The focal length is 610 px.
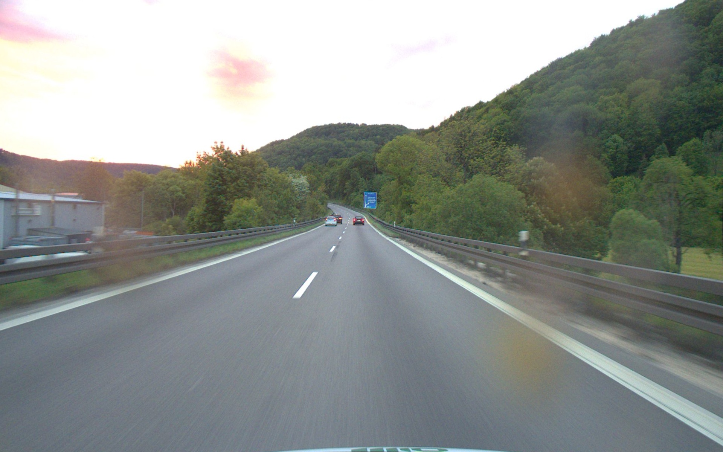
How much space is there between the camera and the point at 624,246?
56902 mm

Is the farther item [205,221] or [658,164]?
[205,221]

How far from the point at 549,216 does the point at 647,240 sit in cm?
1260

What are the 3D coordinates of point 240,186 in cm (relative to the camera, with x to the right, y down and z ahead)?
(-1465, -395, 7041)

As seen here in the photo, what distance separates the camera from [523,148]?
76183mm

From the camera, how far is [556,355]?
23.8 ft

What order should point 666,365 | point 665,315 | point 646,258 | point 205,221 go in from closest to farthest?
point 666,365
point 665,315
point 646,258
point 205,221

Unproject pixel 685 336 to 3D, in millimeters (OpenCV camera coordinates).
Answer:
(4262, 1460, 8133)

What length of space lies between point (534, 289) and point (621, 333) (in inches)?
209

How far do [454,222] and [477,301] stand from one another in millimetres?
50135

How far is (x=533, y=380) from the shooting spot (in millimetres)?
6148

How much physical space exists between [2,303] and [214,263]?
11178mm

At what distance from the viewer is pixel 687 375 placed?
642 cm

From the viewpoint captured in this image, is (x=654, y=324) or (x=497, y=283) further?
(x=497, y=283)

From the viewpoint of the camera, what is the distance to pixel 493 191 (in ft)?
201

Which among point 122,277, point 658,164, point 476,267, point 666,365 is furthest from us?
point 658,164

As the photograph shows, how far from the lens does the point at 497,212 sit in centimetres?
6238

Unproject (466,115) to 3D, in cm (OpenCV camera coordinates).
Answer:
(1274, -1311, 7842)

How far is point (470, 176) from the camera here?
7754 centimetres

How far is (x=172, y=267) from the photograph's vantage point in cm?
1881

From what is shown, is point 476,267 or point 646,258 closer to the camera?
point 476,267

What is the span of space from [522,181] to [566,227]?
679 centimetres

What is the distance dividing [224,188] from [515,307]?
6168 centimetres
